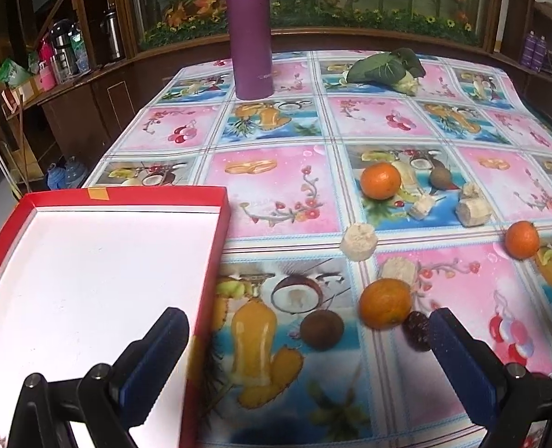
Of the red tray located at x=215, y=238 and pixel x=401, y=66, is the latter farther from the camera?
(A) Yes
(B) No
(A)

I need to know if pixel x=459, y=23 is closer than 40 cm to the camera.
(A) No
(B) Yes
(A)

From this vantage point, how far off is pixel x=142, y=323?
(A) 17 cm
(B) 4 cm
(C) 8 cm
(A)

Which is more close to camera, pixel x=264, y=436 or the worktop located at x=275, y=188?
(A) pixel x=264, y=436
(B) the worktop located at x=275, y=188
(A)

distance from pixel x=401, y=66 to the worktop located at x=275, y=188?
(A) 11 cm
(B) 19 cm
(C) 34 cm
(C)

How much further away from here is pixel x=140, y=218 than pixel x=380, y=267?
(A) 5 cm
(B) 9 cm
(C) 3 cm
(A)

